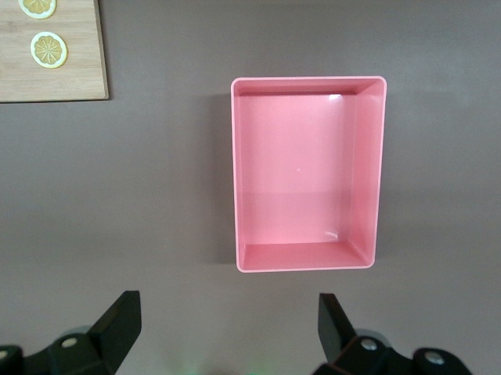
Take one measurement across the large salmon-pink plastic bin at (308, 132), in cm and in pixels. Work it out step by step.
True size ≈ 32.4 cm
Opposite edges: (308, 78), (311, 270)
Size in the image = √((311 − 308)² + (270 − 78)²) = 192 px
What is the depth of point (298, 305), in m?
0.649
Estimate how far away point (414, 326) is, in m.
0.666
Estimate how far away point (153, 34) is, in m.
0.533
